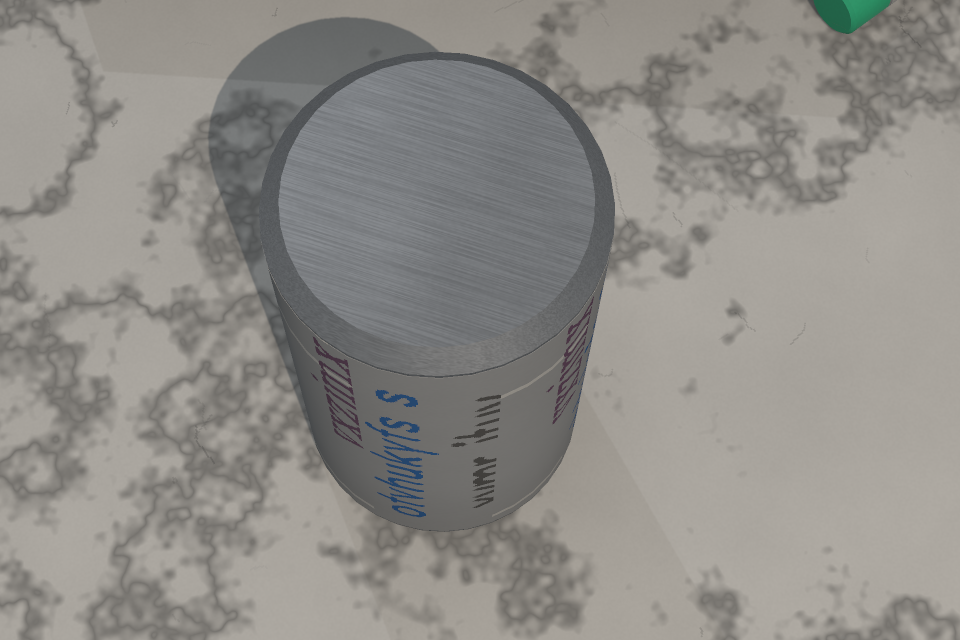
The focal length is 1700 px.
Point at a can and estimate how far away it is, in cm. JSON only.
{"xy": [439, 281], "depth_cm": 30.5}
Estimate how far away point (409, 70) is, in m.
0.321
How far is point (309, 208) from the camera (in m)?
0.310
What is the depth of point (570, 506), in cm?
41.6
